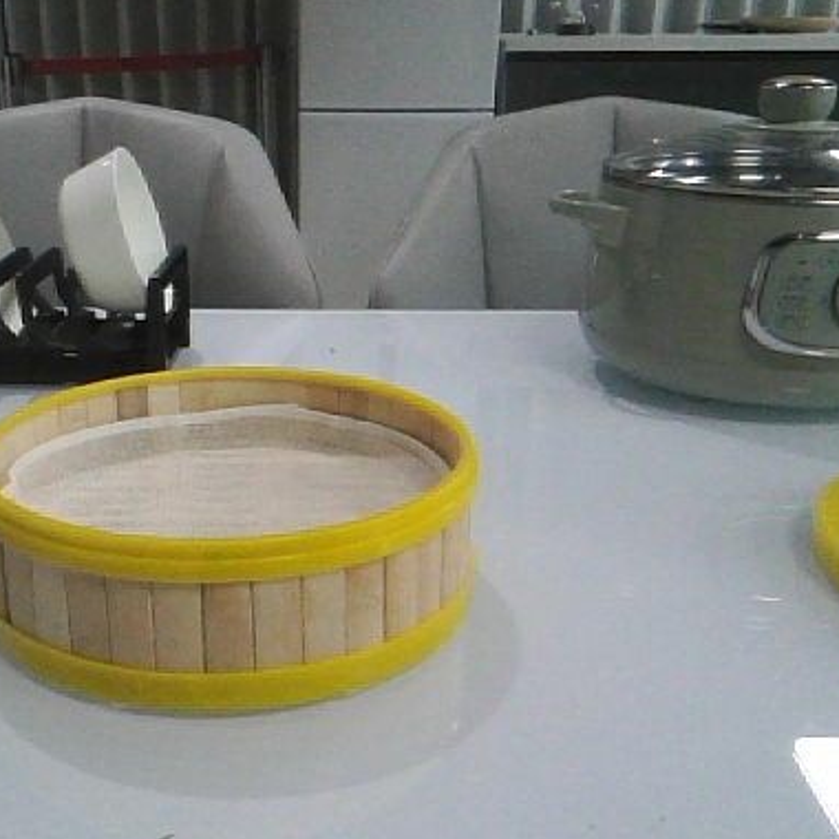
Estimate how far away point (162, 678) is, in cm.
39.6
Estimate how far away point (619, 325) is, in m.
0.715
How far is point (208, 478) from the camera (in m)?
0.539
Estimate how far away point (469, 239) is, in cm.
106.9
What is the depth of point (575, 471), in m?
0.624
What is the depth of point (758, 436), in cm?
67.5
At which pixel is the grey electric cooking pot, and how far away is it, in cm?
(793, 257), 62.9 cm
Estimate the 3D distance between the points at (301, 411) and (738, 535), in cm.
23.0
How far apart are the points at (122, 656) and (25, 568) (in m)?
0.051
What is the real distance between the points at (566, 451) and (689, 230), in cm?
15.8
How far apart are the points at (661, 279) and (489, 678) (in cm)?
36.7
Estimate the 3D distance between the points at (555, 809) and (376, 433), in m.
0.244
